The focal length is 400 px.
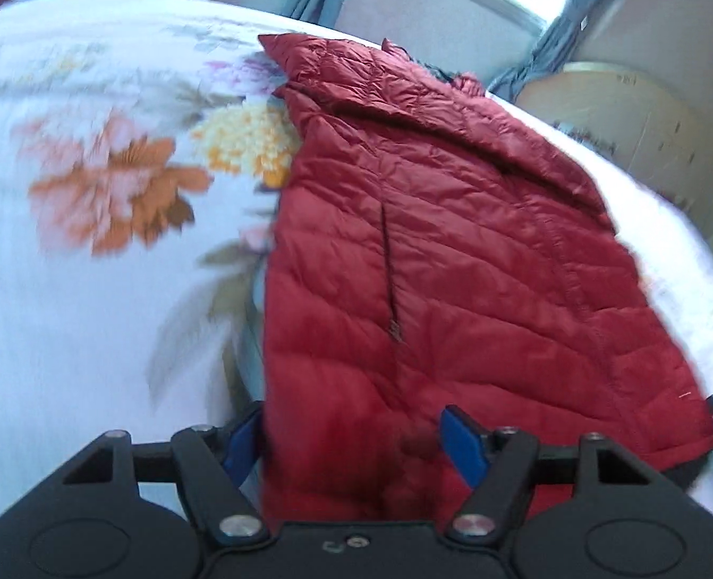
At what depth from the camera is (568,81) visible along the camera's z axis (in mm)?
1330

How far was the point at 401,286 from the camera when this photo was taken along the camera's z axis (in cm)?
18.2

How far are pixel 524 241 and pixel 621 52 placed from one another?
1814 millimetres

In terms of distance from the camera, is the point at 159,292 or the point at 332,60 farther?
the point at 332,60

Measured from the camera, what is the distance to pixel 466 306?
0.186 meters

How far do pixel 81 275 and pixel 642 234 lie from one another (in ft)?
2.389

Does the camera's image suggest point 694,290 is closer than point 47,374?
No

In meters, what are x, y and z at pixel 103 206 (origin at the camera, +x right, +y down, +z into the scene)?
(-0.117, -0.041, 0.154)

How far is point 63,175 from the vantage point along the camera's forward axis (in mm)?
155

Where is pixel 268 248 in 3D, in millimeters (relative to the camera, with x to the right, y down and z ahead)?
(-43, -20, 191)

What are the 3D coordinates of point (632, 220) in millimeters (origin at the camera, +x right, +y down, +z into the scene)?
(486, -132, 571)

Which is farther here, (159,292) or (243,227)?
(243,227)

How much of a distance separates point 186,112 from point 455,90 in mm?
364

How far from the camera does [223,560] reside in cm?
4.9

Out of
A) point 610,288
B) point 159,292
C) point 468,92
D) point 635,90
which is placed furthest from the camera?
point 635,90

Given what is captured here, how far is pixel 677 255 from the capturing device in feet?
1.949

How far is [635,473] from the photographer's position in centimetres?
6.7

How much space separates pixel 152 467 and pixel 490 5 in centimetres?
169.6

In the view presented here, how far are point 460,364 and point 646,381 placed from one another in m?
0.161

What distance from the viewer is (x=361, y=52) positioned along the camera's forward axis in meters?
0.403

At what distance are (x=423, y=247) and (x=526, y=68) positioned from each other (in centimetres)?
157.4

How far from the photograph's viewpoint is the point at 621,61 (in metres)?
1.289

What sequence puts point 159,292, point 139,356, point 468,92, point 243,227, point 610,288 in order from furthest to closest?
point 468,92
point 610,288
point 243,227
point 159,292
point 139,356
